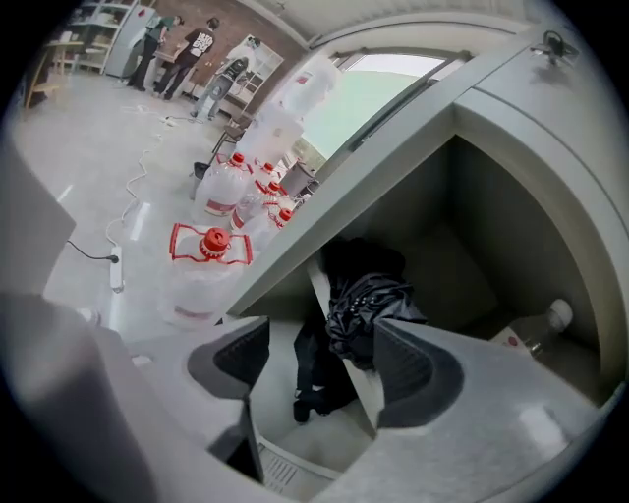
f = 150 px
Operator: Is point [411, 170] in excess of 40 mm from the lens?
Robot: yes
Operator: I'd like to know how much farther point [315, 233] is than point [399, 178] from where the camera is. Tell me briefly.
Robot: 33 mm behind.
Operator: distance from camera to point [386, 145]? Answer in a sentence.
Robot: Its depth is about 96 mm.
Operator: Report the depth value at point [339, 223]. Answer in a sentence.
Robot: I'd estimate 134 mm.
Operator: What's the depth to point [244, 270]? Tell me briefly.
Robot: Maybe 405 mm.
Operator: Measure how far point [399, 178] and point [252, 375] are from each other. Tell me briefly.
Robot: Looks like 172 mm.
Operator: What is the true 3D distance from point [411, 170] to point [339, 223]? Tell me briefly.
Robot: Roughly 78 mm.
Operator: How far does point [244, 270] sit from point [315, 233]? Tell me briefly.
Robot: ~348 mm
